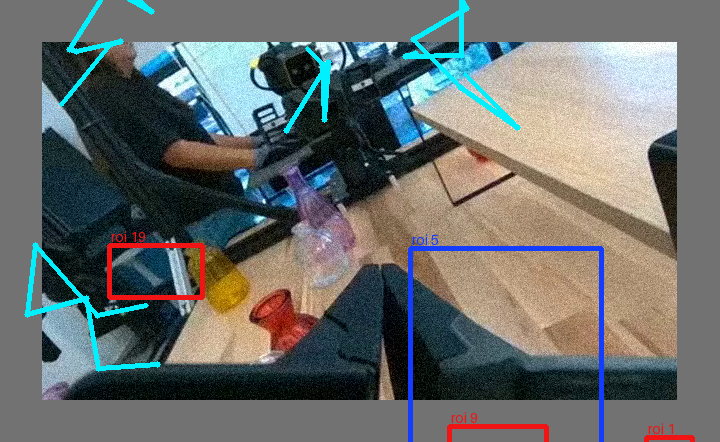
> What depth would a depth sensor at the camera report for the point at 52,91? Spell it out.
sixty-three centimetres
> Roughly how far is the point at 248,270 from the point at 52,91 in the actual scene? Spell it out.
forty-four centimetres
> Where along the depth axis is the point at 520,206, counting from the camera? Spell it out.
forty-six centimetres
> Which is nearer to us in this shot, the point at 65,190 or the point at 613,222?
the point at 613,222
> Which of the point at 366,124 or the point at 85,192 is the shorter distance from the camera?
the point at 366,124
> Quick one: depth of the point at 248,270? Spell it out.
seventy-one centimetres
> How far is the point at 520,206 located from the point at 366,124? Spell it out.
seventy-four centimetres
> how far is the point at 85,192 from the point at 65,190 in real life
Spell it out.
seventeen centimetres
